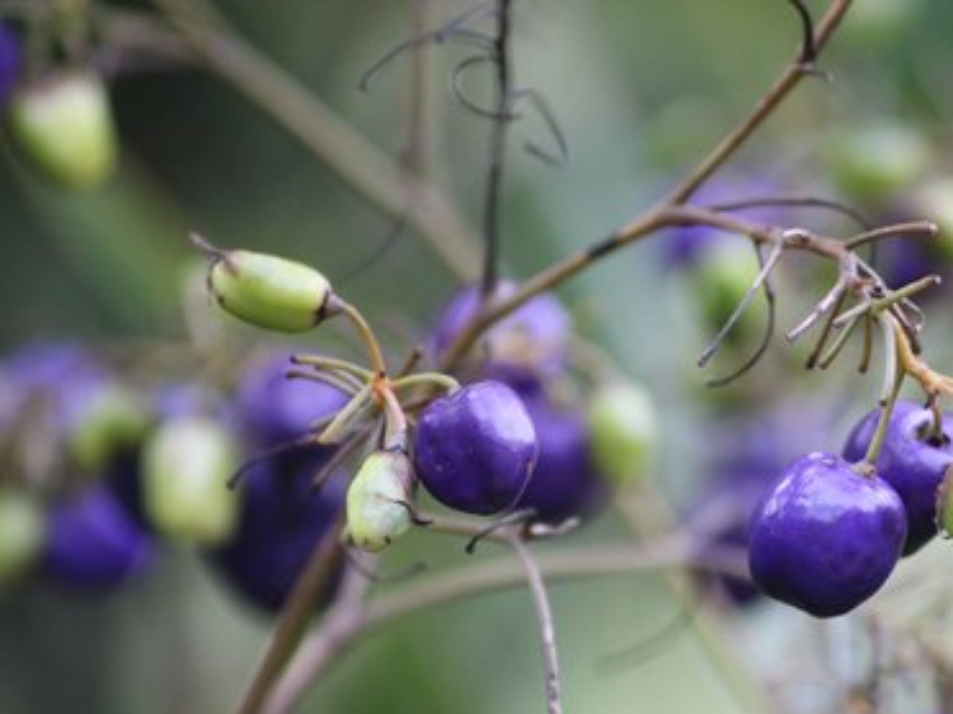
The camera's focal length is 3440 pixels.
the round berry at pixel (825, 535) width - 1.2 cm
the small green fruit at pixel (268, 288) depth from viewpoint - 26.7 cm
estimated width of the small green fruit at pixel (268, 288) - 0.6 cm
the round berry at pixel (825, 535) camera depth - 25.2 cm
